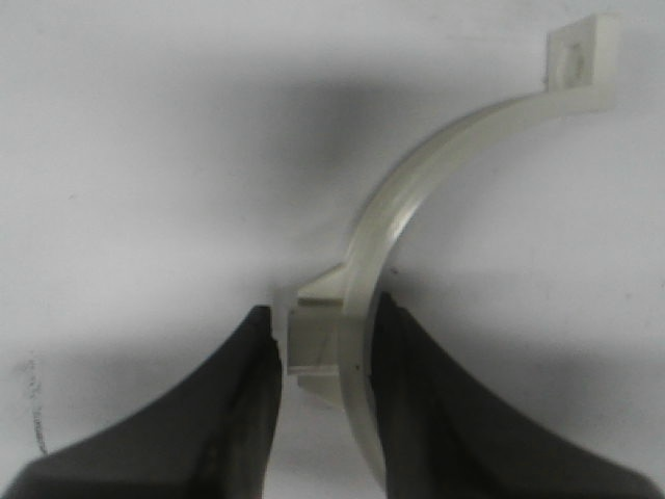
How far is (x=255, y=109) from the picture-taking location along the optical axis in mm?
127

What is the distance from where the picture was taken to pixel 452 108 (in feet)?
0.429

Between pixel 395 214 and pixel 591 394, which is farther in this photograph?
pixel 591 394

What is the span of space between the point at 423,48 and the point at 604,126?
0.052 meters

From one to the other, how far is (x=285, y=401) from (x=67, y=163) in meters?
0.082

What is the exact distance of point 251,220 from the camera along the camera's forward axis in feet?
0.428

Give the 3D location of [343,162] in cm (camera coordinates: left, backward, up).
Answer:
(-0.3, -13.0, 1.6)

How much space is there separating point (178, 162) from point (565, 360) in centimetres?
11.8

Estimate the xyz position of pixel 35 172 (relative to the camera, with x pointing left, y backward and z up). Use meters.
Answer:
(0.072, -0.124, 0.013)

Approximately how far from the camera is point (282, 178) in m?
0.130

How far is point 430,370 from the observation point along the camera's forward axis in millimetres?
90

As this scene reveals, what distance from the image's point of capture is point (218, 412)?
74 millimetres

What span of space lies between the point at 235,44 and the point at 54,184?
0.056 meters

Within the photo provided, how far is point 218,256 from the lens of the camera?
13.1cm

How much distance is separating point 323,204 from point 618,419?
0.347ft

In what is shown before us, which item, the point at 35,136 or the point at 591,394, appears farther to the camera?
the point at 591,394

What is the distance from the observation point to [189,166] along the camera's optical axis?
127mm

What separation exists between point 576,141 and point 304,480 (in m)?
0.117

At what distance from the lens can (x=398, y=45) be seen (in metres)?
0.128

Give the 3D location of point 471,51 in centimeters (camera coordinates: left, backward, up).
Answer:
(-3.5, -12.9, 4.4)
